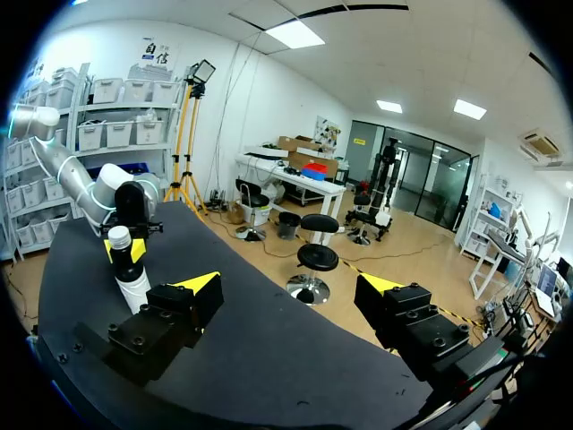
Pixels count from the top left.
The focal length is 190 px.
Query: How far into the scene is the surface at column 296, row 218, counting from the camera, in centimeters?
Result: About 223.1 centimeters
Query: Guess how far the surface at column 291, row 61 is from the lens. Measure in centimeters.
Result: About 247.3 centimeters
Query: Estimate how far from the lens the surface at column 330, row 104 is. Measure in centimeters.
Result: About 407.4 centimeters
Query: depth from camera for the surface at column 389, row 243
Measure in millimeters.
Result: About 2612 millimeters
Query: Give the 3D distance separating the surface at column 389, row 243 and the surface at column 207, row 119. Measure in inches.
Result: About 125.3 inches
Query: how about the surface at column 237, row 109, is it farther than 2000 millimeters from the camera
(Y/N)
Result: Y
